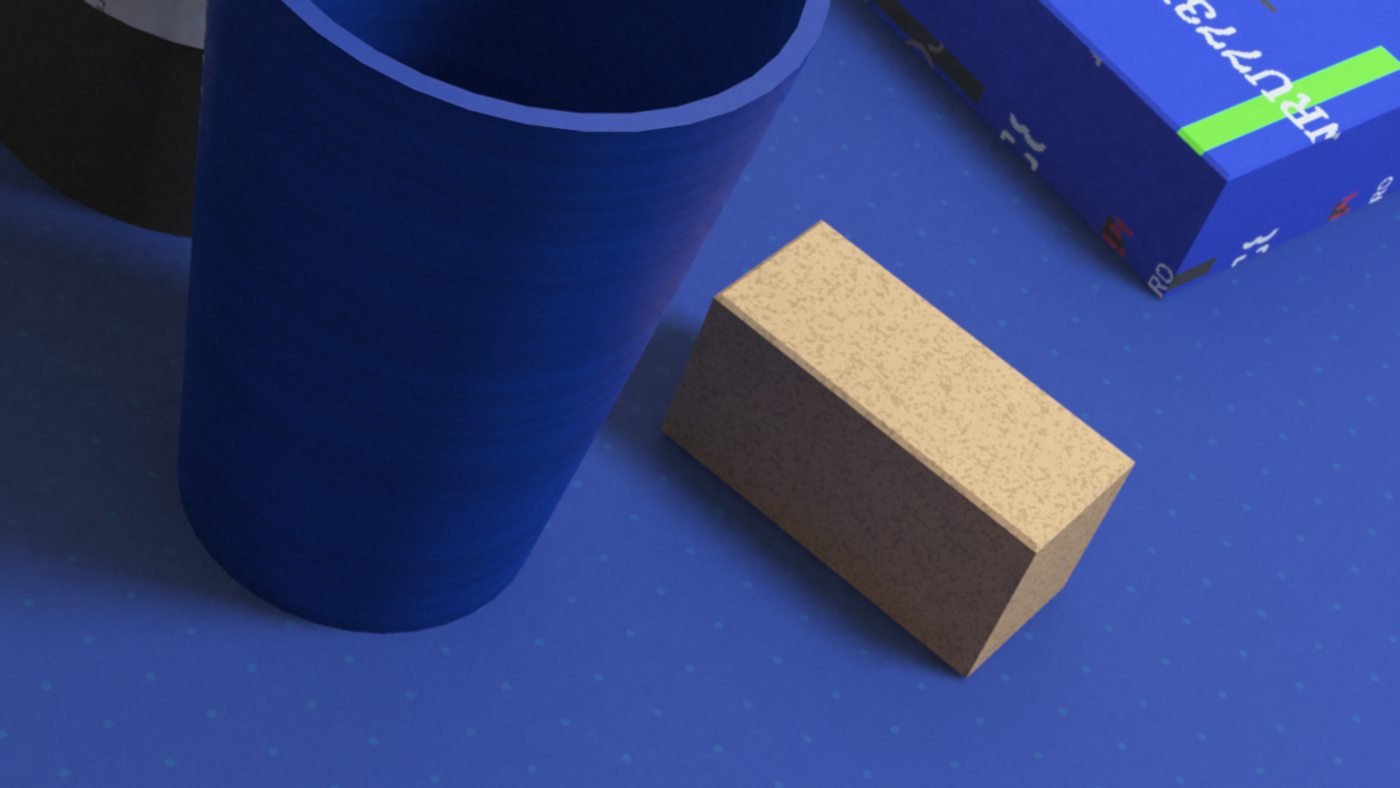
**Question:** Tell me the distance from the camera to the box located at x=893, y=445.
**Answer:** Depth: 44.6 cm.

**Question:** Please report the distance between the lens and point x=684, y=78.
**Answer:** Depth: 41.3 cm.

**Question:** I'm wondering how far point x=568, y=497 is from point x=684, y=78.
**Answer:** That's roughly 8.0 cm.

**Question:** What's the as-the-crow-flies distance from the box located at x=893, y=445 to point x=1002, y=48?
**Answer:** Around 12.2 cm, point to point.

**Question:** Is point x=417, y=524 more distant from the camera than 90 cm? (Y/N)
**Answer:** N.

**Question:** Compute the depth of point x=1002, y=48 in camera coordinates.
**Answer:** Roughly 54.2 cm from the viewpoint.

